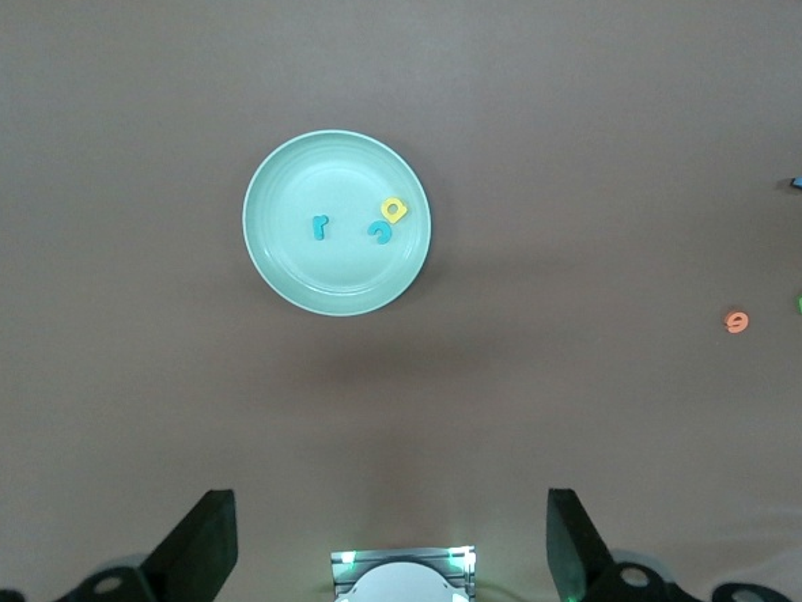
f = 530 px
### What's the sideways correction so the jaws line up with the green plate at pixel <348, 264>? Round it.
Left: 8 centimeters

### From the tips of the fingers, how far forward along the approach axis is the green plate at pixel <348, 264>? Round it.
43 centimeters

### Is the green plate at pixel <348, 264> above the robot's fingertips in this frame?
Yes

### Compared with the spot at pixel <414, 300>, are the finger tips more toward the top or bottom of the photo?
Bottom

